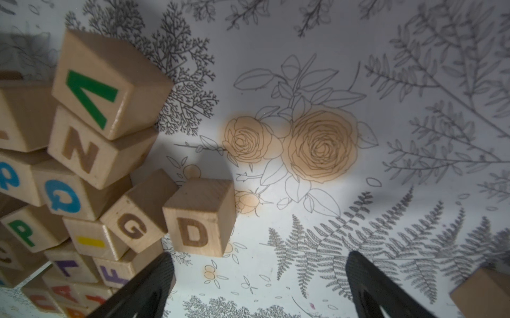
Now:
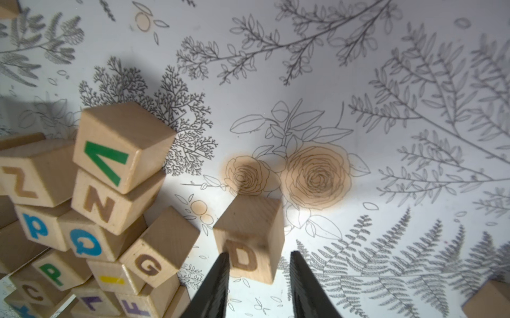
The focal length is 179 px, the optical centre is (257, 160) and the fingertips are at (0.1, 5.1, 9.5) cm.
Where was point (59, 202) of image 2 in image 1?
[33, 148]
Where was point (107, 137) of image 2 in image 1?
[94, 66]
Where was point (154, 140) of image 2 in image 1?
[149, 81]
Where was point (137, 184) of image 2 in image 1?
[125, 132]
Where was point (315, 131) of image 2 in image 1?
[326, 93]
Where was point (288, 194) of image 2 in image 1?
[290, 164]
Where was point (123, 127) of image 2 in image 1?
[114, 60]
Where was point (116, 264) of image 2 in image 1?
[96, 224]
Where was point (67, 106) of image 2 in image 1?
[50, 42]
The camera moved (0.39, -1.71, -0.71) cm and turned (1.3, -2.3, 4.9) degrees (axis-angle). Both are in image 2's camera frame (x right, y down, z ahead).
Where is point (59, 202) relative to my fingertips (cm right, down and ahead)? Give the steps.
Same point in image 1: (33, 148)
Lens distortion: small
Corrected for the turn = (33, 148) rotated by (-1.3, 2.3, -4.9) degrees = (51, 171)
Shift in y = 171 - 202 = -31 px
Pixels from centre = 171 - 160 = 11 px
Depth = (focal length * move down - pixels from centre * move ahead) / shift = (179 * (-1.71) - 11 * (-0.71)) / (-31) = (-306.09 - (-7.81)) / (-31) = -298.28 / (-31) = 9.6 cm
Right of the camera ≈ -10.7 cm
Down from the camera ≈ 2.1 cm
Offset = (right, down, depth) - fingertips = (-10.7, 2.1, 9.6) - (0.1, 5.1, 9.5) = (-10.8, -3.0, 0.1) cm
Between the fingers? no
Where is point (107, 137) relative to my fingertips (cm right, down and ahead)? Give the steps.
Same point in image 1: (94, 66)
Lens distortion: small
Corrected for the turn = (94, 66) rotated by (-1.3, 2.3, -4.9) degrees = (101, 88)
Shift in y = 88 - 137 = -49 px
Pixels from centre = 88 - 160 = -72 px
Depth = (focal length * move down - pixels from centre * move ahead) / shift = (179 * (-1.71) - (-72) * (-0.71)) / (-49) = (-306.09 - 51.12) / (-49) = -357.21 / (-49) = 7.3 cm
Right of the camera = (x - centre x) * depth / focal length = (107 - 257) * 7.3 / 179 = -6.1 cm
Down from the camera = (y - centre y) * depth / focal length = (137 - 160) * 7.3 / 179 = -0.9 cm
Offset = (right, down, depth) - fingertips = (-6.1, -0.9, 7.3) - (0.1, 5.1, 9.5) = (-6.2, -6.0, -2.2) cm
Between the fingers? no
